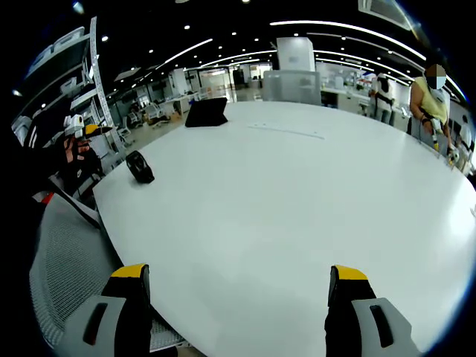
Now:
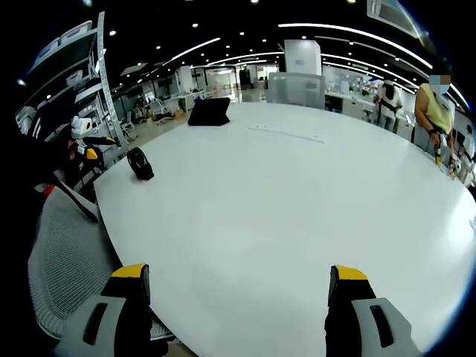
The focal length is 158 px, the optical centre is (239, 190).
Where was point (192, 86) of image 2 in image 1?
[186, 88]
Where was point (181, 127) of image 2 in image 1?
[178, 129]
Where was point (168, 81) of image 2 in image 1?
[162, 84]
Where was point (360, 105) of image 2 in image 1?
[355, 100]
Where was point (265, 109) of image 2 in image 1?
[262, 108]
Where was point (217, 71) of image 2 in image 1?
[211, 72]
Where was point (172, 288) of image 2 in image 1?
[181, 292]
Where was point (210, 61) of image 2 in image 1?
[203, 62]
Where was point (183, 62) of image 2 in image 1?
[176, 65]
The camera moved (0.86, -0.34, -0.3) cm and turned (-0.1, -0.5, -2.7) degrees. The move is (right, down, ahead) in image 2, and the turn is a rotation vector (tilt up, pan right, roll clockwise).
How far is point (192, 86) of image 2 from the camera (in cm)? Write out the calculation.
Match in image 1: (186, 88)
Lens distortion: too large to triangulate
Depth: about 442.9 cm
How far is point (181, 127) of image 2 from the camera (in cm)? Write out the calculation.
Match in image 1: (178, 129)
Lens distortion: too large to triangulate
Depth: about 70.5 cm
